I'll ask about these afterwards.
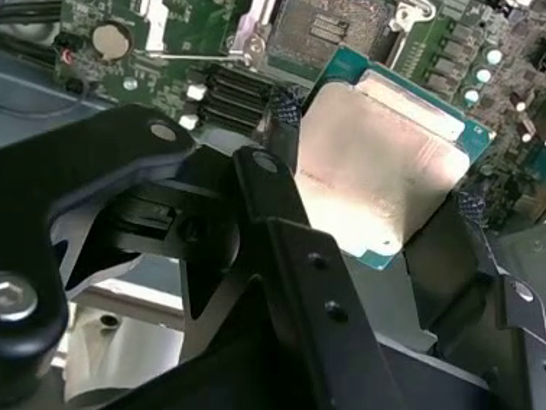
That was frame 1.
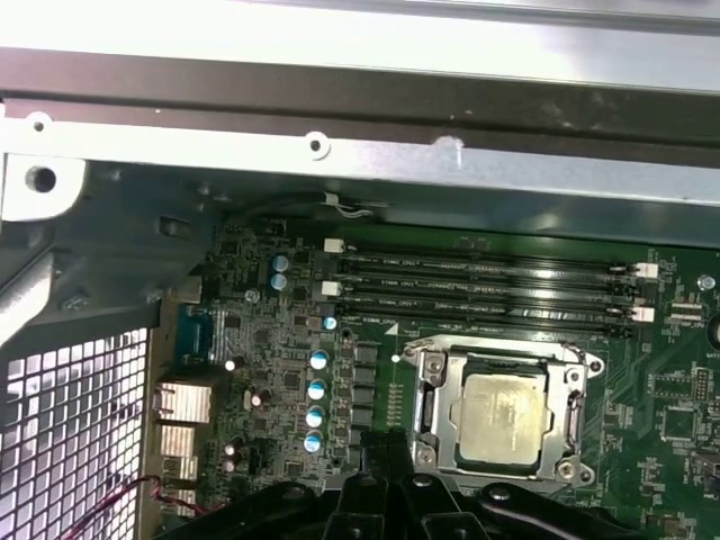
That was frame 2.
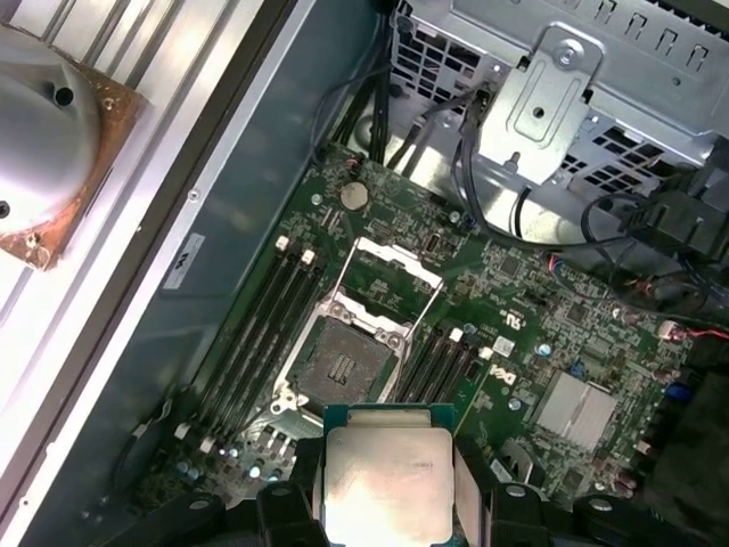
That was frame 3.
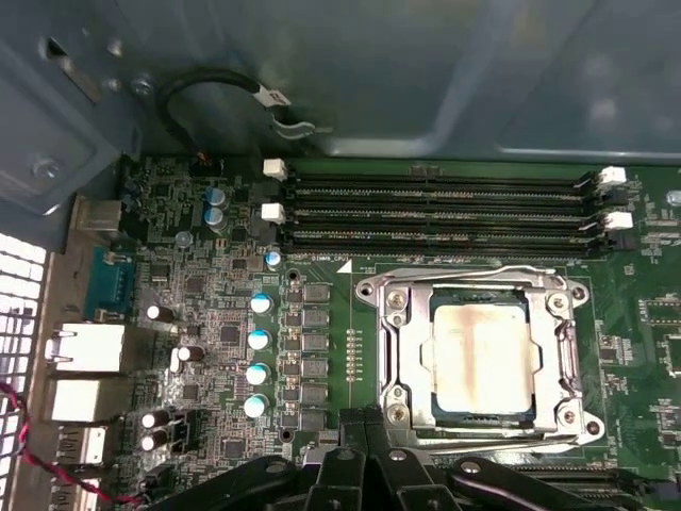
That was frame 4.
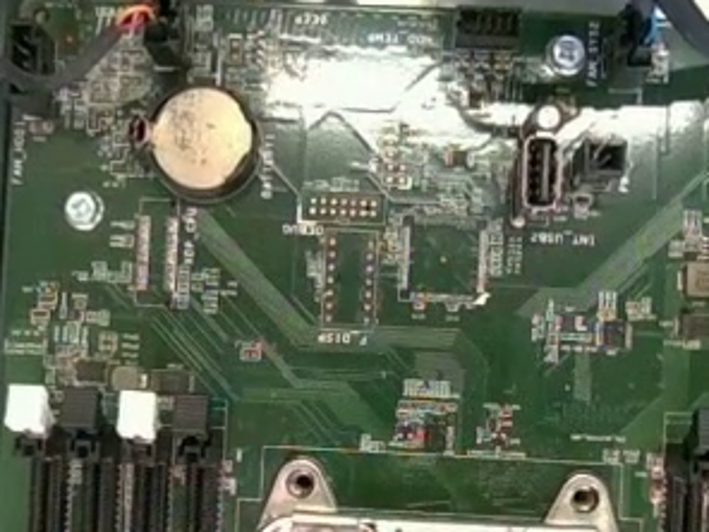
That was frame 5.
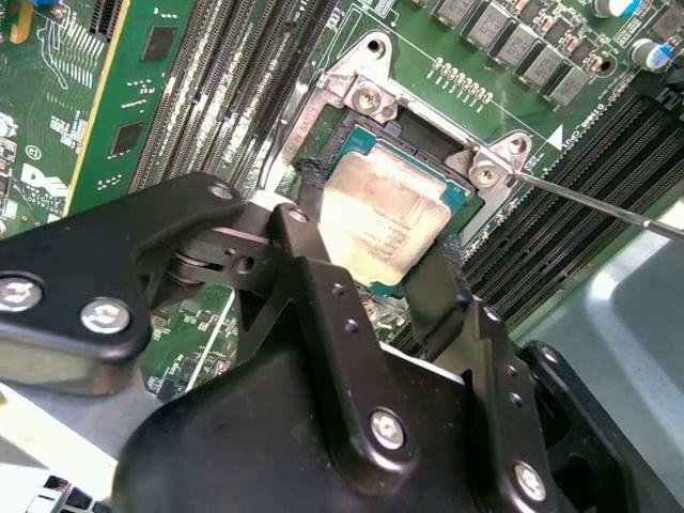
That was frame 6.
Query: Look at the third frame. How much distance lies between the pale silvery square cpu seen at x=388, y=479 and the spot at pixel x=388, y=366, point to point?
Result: 0.17 m.
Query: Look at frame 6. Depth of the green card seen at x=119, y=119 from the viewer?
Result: 0.11 m.
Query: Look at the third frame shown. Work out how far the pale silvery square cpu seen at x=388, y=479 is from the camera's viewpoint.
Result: 0.15 m.
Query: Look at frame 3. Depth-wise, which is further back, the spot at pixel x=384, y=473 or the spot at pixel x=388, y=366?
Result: The spot at pixel x=388, y=366.
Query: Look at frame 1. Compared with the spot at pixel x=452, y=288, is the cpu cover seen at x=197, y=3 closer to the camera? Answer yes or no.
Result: No.
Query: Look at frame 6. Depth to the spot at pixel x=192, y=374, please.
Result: 0.20 m.
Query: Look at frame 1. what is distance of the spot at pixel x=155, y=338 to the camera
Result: 0.43 m.
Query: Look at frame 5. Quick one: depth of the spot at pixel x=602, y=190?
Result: 0.19 m.
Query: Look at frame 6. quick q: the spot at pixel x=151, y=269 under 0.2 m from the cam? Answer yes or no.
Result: Yes.
